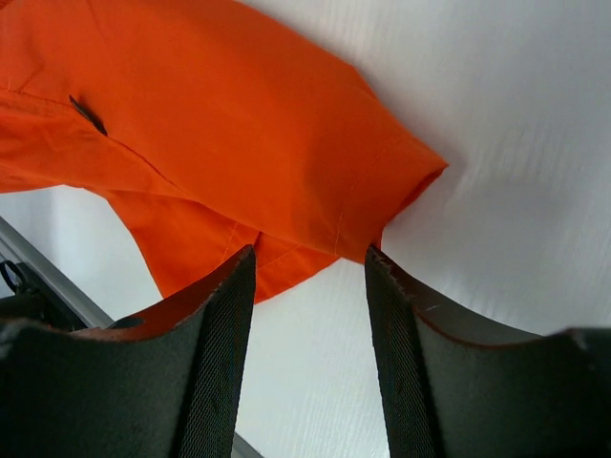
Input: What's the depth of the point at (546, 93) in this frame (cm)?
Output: 14.1 cm
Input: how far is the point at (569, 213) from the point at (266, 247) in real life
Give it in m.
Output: 0.153 m
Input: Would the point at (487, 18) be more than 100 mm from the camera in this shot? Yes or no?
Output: yes
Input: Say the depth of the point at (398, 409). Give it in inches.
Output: 3.8 in
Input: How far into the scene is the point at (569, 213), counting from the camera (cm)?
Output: 13.9 cm
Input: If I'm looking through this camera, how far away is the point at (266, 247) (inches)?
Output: 9.0 in
